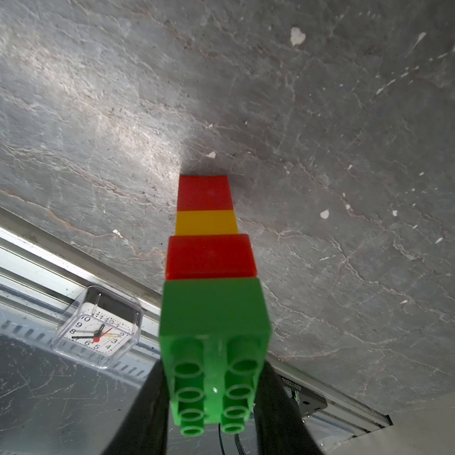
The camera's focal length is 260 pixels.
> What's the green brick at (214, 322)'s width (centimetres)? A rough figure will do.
~3 cm
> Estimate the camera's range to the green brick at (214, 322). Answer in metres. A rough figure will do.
~0.07 m
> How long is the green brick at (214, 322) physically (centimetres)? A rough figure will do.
~5 cm
